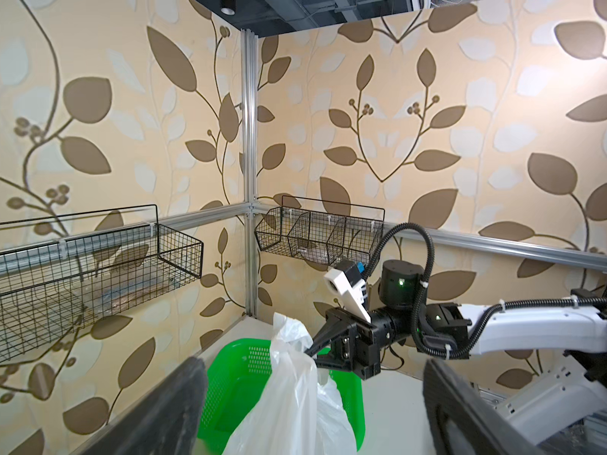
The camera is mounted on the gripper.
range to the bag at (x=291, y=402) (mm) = 199
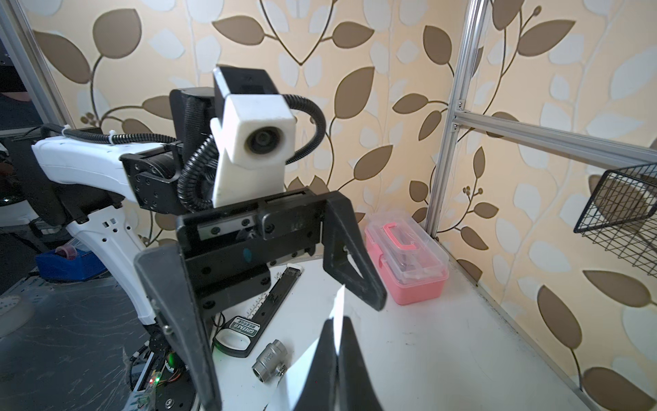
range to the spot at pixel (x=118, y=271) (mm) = 364
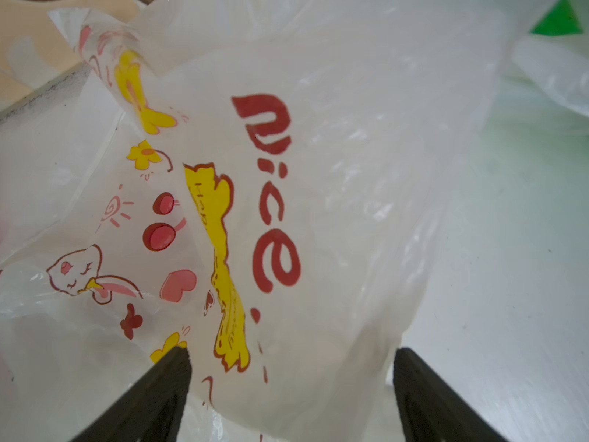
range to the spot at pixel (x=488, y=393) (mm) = 157
